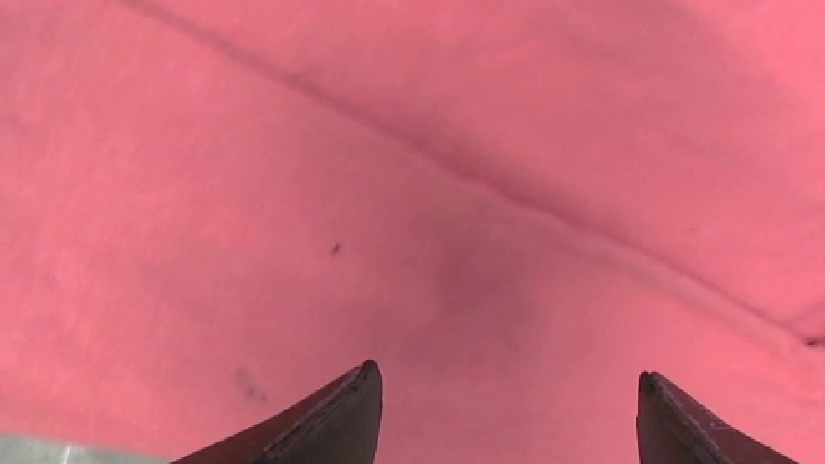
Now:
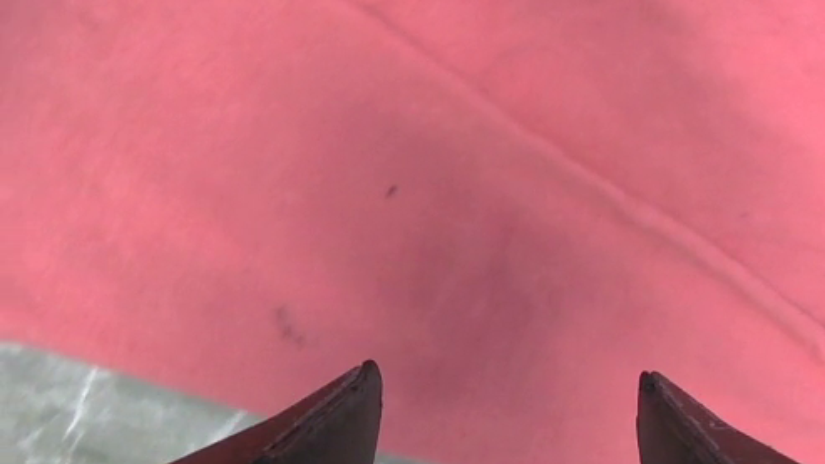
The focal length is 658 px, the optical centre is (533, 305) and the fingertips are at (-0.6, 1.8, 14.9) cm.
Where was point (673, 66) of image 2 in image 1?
[606, 94]
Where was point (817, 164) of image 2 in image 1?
[760, 173]
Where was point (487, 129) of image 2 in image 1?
[425, 179]
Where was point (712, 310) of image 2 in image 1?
[666, 324]
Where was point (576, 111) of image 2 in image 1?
[511, 150]
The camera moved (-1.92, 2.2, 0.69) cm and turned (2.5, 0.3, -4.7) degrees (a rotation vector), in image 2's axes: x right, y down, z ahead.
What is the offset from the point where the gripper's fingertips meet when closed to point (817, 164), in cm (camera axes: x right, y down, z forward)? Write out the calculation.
Same point in image 1: (760, 173)
Lens distortion: small
Corrected for the turn = (760, 173) rotated by (-2.5, -0.3, 4.7) degrees = (763, 221)
Disparity in y = 221 - 164 = 57 px
Pixels from centre = 221 - 305 = -84 px
Depth = (focal length · move down - pixels from centre · move ahead) / disparity = (658 · 2.2 - (-84) · 0.69) / 57 = (1447.6 - (-57.96)) / 57 = 1505.56 / 57 = 26.4 cm
Right of the camera ≈ 11.6 cm
Down from the camera ≈ -5.7 cm
Offset = (right, down, depth) - fingertips = (11.6, -5.7, 26.4) - (-0.6, 1.8, 14.9) = (12.2, -7.5, 11.5) cm
If I closed now, would that point be between the fingertips? no
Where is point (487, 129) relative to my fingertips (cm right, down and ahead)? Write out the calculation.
Same point in image 1: (425, 179)
Lens distortion: small
Corrected for the turn = (425, 179) rotated by (-2.5, -0.3, 4.7) degrees = (432, 200)
Disparity in y = 200 - 129 = 71 px
Pixels from centre = 200 - 305 = -105 px
Depth = (focal length · move down - pixels from centre · move ahead) / disparity = (658 · 2.2 - (-105) · 0.69) / 71 = (1447.6 - (-72.45)) / 71 = 1520.05 / 71 = 21.4 cm
Right of the camera = (x - centre x) · depth / focal length = (487 - 533) · 21.4 / 658 = -1.5 cm
Down from the camera = (y - centre y) · depth / focal length = (129 - 305) · 21.4 / 658 = -5.7 cm
Offset = (right, down, depth) - fingertips = (-1.5, -5.7, 21.4) - (-0.6, 1.8, 14.9) = (-0.9, -7.5, 6.5) cm
If I closed now, would that point be between the fingertips? no
